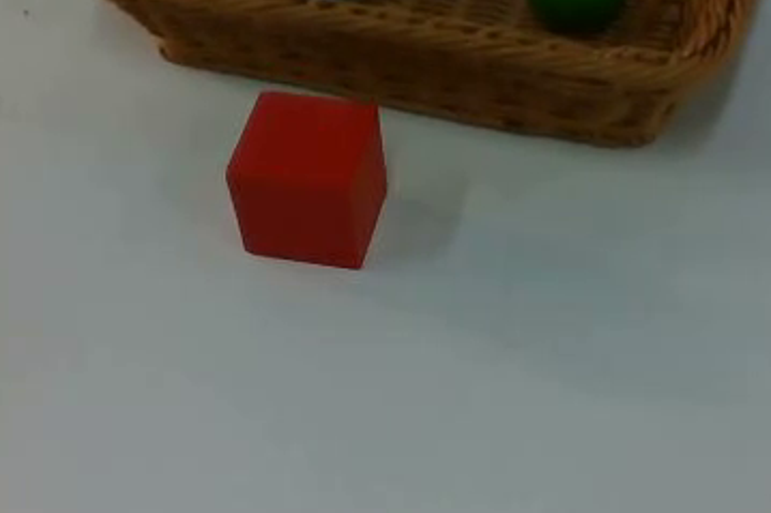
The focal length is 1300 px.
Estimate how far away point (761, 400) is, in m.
0.47
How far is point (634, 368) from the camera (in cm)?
48.1
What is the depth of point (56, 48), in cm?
62.0
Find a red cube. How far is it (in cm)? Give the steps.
Pixel: (308, 170)
Endpoints: (295, 260), (319, 97)
Size in pixels = √((319 - 295)² + (260 - 97)²) = 165 px
Physical size ≈ 6.5 cm
Distance from the camera = focal length × physical size / size in pixels = 1300 × 6.5 / 165 = 51.2 cm
